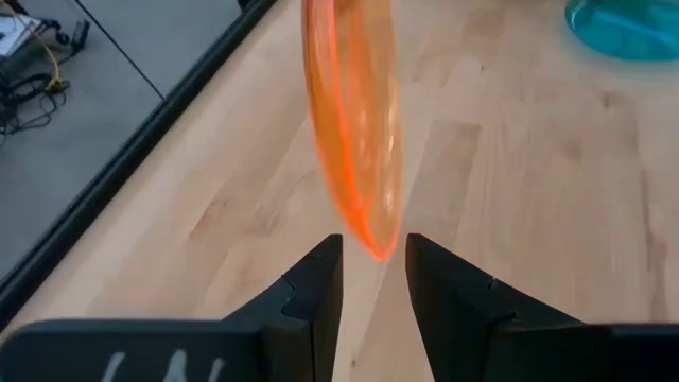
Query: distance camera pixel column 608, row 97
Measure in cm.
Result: 35.7 cm from the camera.
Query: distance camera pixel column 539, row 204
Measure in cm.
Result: 29.9 cm from the camera.
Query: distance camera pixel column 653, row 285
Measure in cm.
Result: 25.0 cm from the camera.
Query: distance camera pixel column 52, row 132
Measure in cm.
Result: 181.5 cm from the camera.
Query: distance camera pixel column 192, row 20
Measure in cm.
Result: 229.4 cm from the camera.
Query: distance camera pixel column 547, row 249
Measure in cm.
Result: 27.6 cm from the camera.
